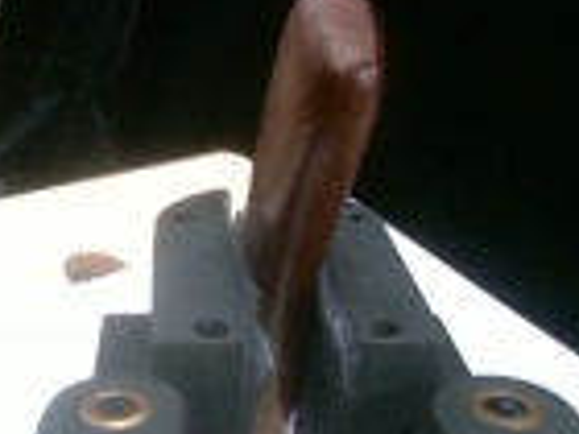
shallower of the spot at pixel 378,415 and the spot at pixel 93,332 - The spot at pixel 378,415.
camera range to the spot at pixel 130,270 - 54 centimeters.
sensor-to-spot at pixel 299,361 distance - 9 centimeters.
